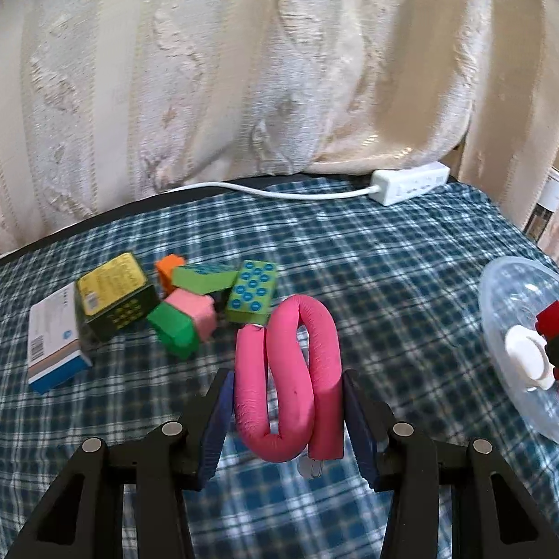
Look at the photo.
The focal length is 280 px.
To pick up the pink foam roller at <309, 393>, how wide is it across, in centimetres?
4.4 cm wide.

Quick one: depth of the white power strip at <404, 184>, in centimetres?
34.7 cm or so.

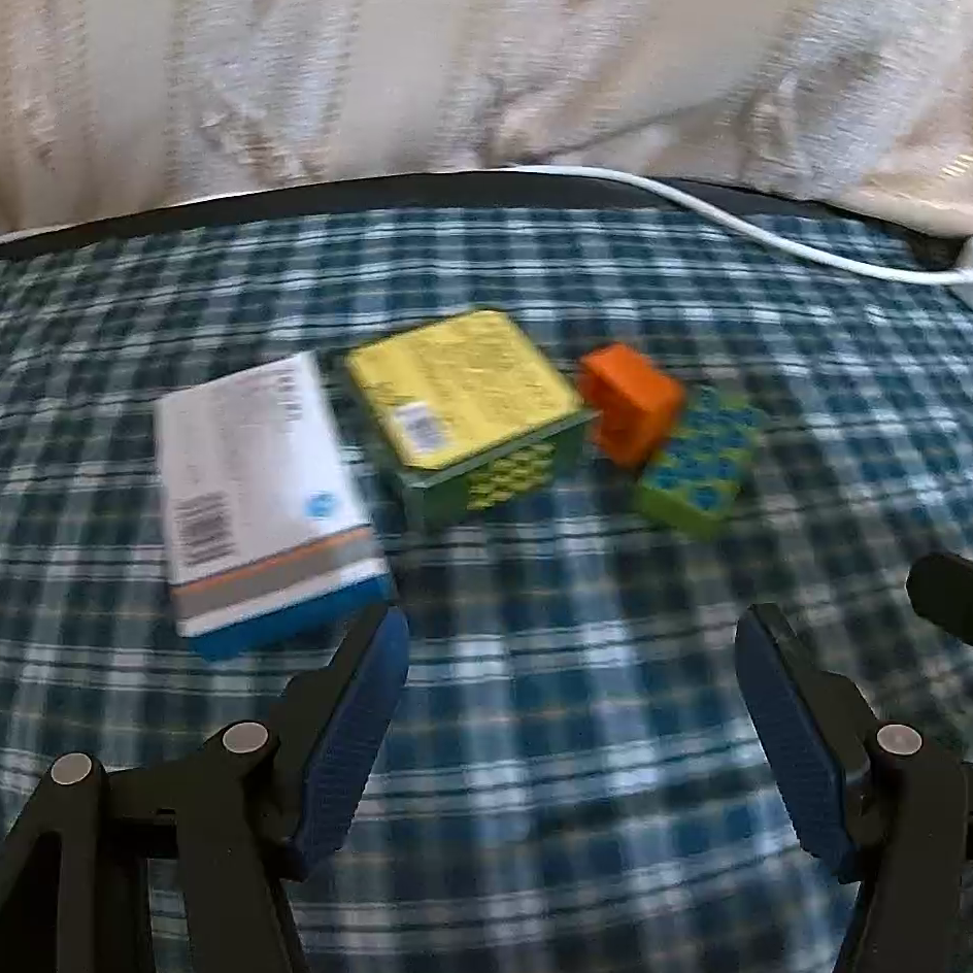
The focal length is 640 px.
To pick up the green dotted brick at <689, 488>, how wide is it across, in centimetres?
3.1 cm wide.

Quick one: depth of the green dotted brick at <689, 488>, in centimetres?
21.2 cm or so.

